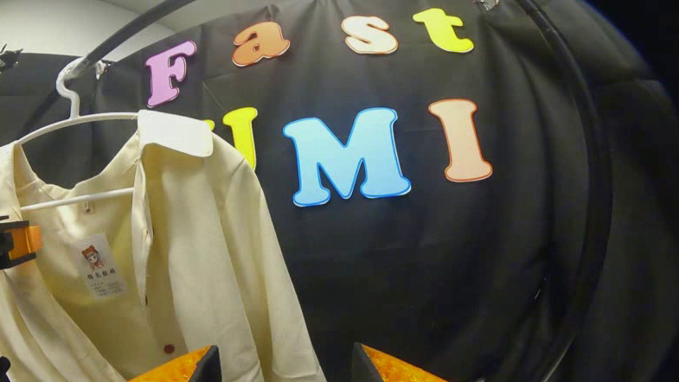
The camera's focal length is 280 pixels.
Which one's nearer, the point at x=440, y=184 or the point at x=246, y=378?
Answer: The point at x=246, y=378.
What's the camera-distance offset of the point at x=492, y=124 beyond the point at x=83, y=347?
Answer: Approx. 644 mm.
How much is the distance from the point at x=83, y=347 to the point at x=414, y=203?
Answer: Approx. 845 mm.
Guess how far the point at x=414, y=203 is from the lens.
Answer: Approx. 816 mm.
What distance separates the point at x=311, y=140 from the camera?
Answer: Approx. 785 mm.
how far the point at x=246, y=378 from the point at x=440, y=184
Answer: Approx. 765 mm.
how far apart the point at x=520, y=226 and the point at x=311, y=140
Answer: Approx. 749 mm.
